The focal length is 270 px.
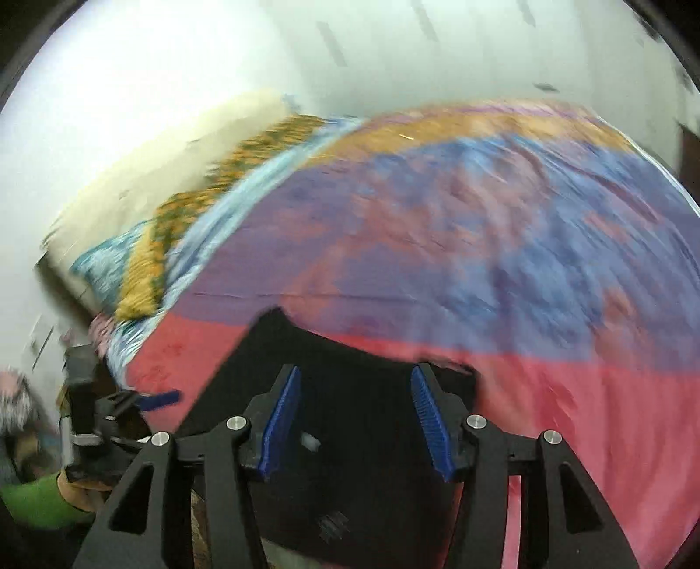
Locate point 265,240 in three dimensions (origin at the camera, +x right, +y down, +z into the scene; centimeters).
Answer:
(-20.0, -13.7, 58.7)

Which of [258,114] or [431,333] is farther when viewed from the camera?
[258,114]

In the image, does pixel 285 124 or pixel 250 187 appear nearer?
pixel 250 187

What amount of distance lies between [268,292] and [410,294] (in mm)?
247

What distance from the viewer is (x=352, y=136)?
1.029 meters

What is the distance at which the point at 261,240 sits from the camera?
0.599 meters

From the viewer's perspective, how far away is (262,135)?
1.098 m

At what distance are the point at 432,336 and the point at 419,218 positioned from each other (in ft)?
0.739

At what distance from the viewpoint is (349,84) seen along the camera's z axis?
1.627 m

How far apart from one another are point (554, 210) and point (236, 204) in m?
0.868

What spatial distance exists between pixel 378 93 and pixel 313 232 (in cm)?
185.2

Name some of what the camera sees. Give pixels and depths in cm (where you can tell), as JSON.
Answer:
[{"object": "bedspread", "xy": [481, 244], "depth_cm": 32.2}, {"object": "pants", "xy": [350, 363]}]

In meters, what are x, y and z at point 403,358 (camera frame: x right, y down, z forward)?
(0.051, 0.058, 0.264)

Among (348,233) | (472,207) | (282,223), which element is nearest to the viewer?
(472,207)

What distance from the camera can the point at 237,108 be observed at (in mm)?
1092

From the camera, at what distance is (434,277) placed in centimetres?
32.0

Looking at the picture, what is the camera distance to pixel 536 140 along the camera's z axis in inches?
18.71

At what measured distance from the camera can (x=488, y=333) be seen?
24.3 cm
